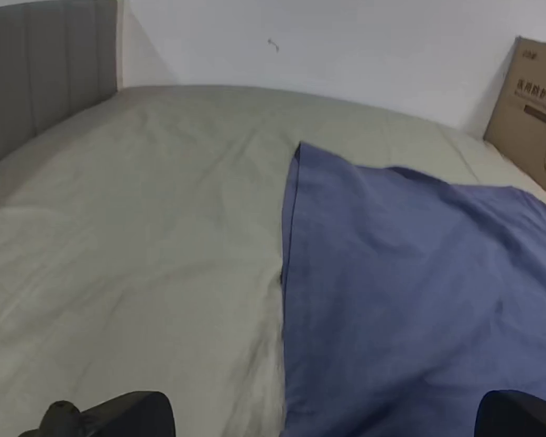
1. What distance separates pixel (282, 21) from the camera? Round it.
About 36 inches from the camera.
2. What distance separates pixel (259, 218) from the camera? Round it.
About 14 inches from the camera.
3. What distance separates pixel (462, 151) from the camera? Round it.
About 30 inches from the camera.
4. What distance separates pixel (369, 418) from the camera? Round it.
About 6 inches from the camera.
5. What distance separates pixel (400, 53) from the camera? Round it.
About 37 inches from the camera.
